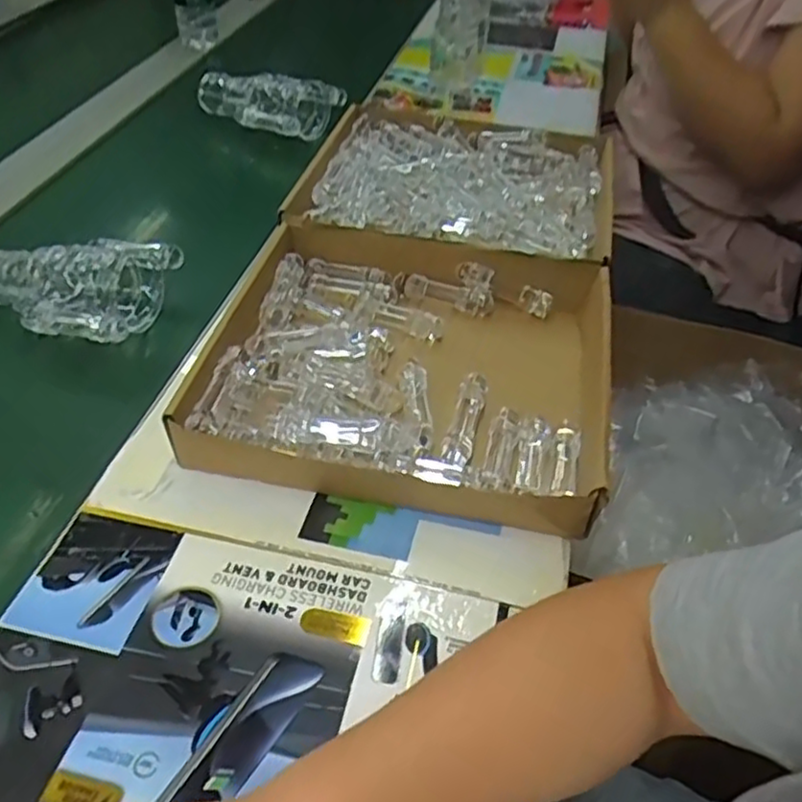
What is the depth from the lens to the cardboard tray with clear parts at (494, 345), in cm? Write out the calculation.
Opposite edges: (169, 404), (606, 485)
Actual size across the view ≈ 36.7 cm
Size in pixels = sqrt((606 - 169)^2 + (485 - 404)^2) = 444 px
Focal length ≈ 690 px
Distance from the camera = focal length * actual size / size in pixels = 690 * 36.7 / 444 = 57.0 cm
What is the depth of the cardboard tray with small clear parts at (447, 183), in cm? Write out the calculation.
Opposite edges: (304, 171), (610, 215)
Actual size across the view ≈ 34.4 cm
Size in pixels = sqrt((610 - 304)^2 + (215 - 171)^2) = 309 px
Distance from the camera = focal length * actual size / size in pixels = 690 * 34.4 / 309 = 76.8 cm
